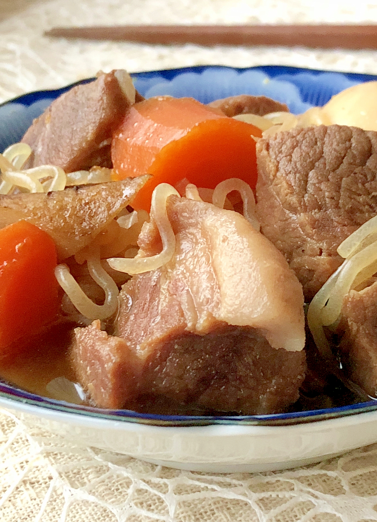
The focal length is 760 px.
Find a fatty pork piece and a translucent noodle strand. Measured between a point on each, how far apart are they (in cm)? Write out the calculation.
Fatty pork piece: pixel (202, 321), depth: about 15.5 cm
Translucent noodle strand: pixel (317, 314), depth: about 16.9 cm
Difference in the image plane: about 2.6 cm
Depth difference = 16.9 - 15.5 = 1.4 cm
Distance = sqrt(difference in the image plane^2 + depth difference^2) = sqrt(2.6^2 + 1.4^2) = 3.0 cm
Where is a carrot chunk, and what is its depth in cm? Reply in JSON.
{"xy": [182, 145], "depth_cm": 18.4}
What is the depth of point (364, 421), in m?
0.14
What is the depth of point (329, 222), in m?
0.17
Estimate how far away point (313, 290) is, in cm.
17.0
